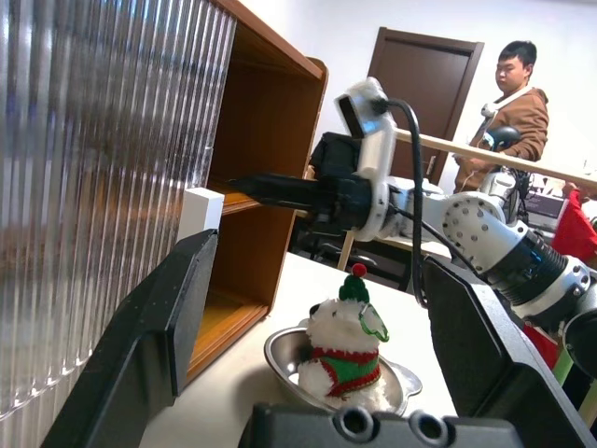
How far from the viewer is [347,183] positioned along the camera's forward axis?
0.983ft

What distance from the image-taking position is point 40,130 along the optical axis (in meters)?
0.145

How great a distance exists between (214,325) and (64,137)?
31.5 cm

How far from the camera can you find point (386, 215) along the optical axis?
0.311 metres

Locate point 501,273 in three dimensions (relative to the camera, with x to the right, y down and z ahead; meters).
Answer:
(0.172, 0.040, 0.310)

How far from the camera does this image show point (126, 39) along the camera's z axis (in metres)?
0.167

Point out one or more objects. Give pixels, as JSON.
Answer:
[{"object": "person", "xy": [509, 107]}]

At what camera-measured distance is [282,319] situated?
508 millimetres

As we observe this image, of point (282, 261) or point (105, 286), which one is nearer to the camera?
point (105, 286)

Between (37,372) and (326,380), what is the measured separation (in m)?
0.240

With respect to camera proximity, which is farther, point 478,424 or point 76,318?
point 76,318

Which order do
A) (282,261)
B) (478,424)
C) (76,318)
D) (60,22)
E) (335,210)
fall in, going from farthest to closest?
1. (282,261)
2. (335,210)
3. (76,318)
4. (60,22)
5. (478,424)

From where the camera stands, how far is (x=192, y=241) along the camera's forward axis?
0.315 ft

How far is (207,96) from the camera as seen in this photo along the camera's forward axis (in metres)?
0.239

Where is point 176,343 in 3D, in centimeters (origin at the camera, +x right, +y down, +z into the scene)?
(-2.4, 2.3, 7.1)

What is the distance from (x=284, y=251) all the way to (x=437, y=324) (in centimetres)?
38.5

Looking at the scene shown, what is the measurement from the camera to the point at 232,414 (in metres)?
0.336

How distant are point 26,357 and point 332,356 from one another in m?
0.248
